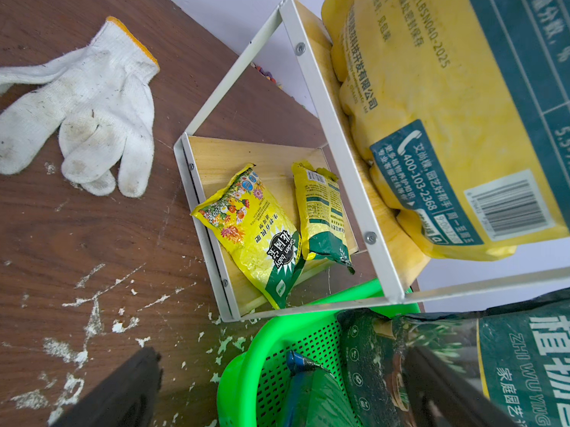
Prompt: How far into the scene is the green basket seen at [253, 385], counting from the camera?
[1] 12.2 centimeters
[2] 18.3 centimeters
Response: 2

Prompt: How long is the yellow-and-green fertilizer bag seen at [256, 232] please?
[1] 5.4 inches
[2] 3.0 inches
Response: 1

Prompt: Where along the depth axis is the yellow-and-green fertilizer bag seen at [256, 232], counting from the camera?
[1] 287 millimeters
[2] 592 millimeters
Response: 1

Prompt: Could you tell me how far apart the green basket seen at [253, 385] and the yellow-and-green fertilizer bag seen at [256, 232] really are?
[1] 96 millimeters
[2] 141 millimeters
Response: 2

